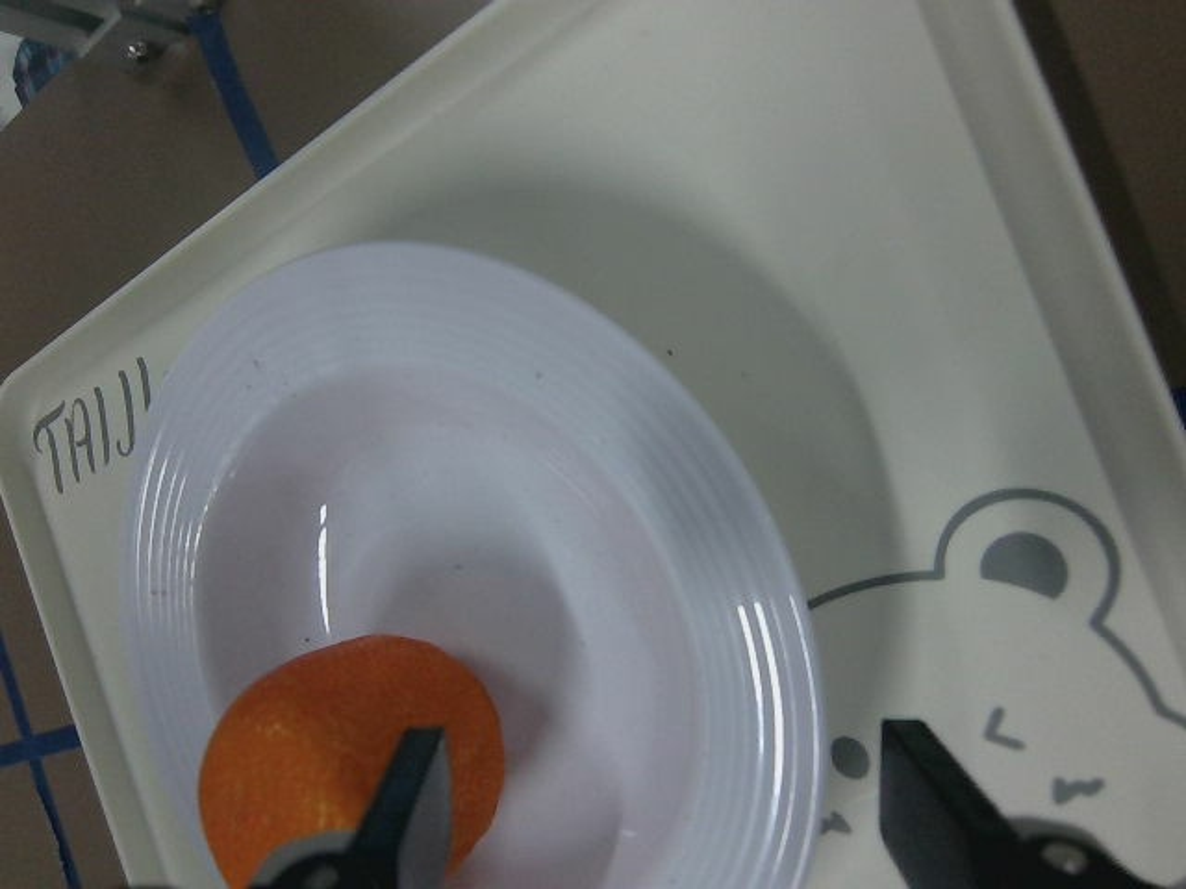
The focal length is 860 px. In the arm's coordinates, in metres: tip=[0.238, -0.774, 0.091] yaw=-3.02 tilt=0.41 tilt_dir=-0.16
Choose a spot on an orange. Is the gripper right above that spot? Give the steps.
Orange: at (302, 749)
Where the gripper would land: (717, 693)
Error right in the picture ≈ -0.097 m
Error up in the picture ≈ -0.014 m
Picture right, in the arm's axes = (cos(yaw), sin(yaw)) = (cos(-3.02), sin(-3.02)) = (-0.993, -0.121)
Picture up, in the arm's axes = (-sin(yaw), cos(yaw)) = (0.121, -0.993)
Move = error right · picture right + error up · picture up = -0.097 · (-0.993, -0.121) + (-0.014) · (0.121, -0.993) = (0.095, 0.026) m
Target = tip + move = (0.238, -0.774) + (0.095, 0.026) = (0.333, -0.748) m
Distance to move = √(0.095² + 0.026²) = 0.098 m
Lined up (within 0.02 m)? 0.098 ≥ 0.02, so no
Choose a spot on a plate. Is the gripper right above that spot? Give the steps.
Plate: at (404, 439)
Where the gripper would land: (717, 693)
Error right in the picture ≈ -0.093 m
Error up in the picture ≈ 0.061 m
Picture right, in the arm's axes = (cos(yaw), sin(yaw)) = (cos(-3.02), sin(-3.02)) = (-0.993, -0.121)
Picture up, in the arm's axes = (-sin(yaw), cos(yaw)) = (0.121, -0.993)
Move = error right · picture right + error up · picture up = -0.093 · (-0.993, -0.121) + 0.061 · (0.121, -0.993) = (0.100, -0.049) m
Target = tip + move = (0.238, -0.774) + (0.100, -0.049) = (0.338, -0.823) m
Distance to move = √(0.100² + (-0.049)²) = 0.111 m
Lined up (within 0.02 m)? 0.111 ≥ 0.02, so no
